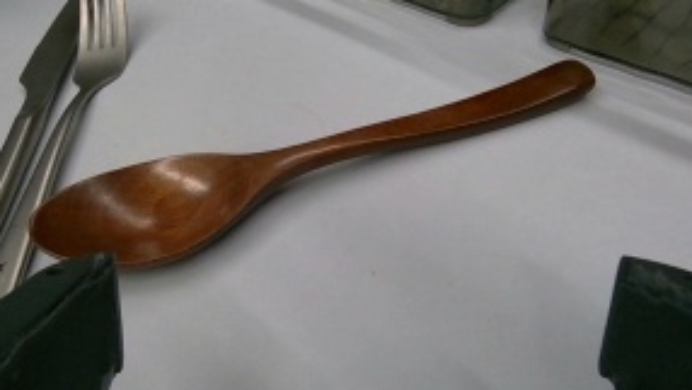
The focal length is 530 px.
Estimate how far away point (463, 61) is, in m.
0.191
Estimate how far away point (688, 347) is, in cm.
7.1
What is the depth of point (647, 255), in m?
0.133
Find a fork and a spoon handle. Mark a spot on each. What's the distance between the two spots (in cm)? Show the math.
Fork: pixel (102, 54), depth ≈ 23.2 cm
Spoon handle: pixel (557, 83), depth ≈ 16.9 cm
Gap across the image ≈ 17.4 cm
Depth gap = 23.2 − 16.9 = 6.3 cm
Total distance = √(gap across the image² + depth gap²) = √(17.4² + 6.3²) = 18.5 cm
